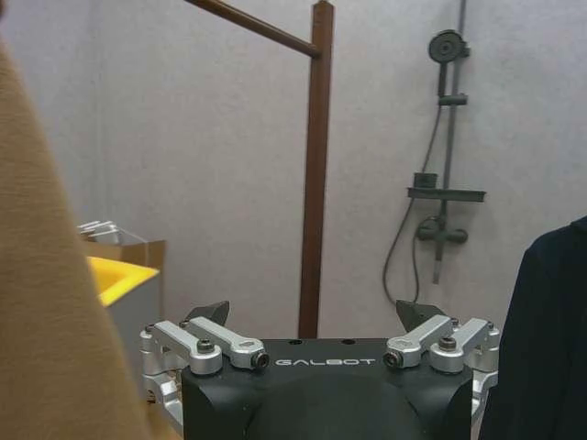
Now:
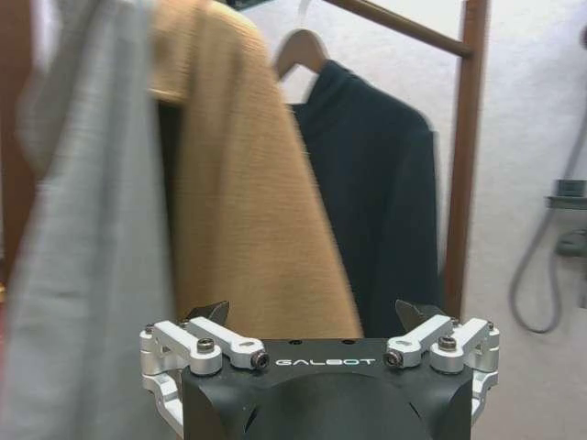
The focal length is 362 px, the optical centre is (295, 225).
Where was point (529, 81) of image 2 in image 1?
[394, 84]
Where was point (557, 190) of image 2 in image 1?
[414, 182]
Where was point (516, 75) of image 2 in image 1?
[384, 78]
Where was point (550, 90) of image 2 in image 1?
[410, 93]
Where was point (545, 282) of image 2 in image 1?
[408, 264]
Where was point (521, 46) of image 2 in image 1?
[387, 52]
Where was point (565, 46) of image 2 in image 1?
[420, 56]
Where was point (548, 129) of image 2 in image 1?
[409, 128]
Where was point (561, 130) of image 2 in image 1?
[419, 129]
